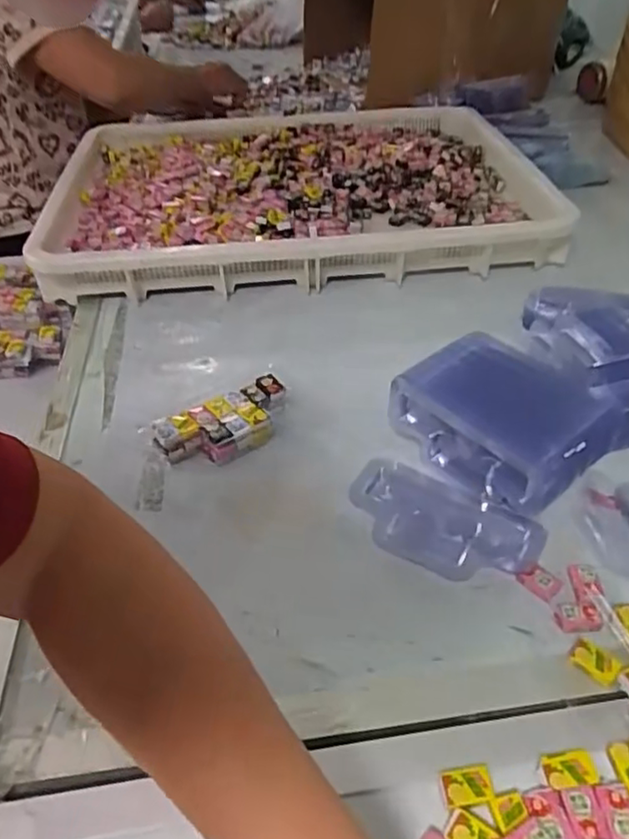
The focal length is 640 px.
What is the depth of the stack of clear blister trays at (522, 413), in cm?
49.2
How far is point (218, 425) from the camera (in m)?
0.515
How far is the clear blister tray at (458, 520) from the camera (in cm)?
46.0
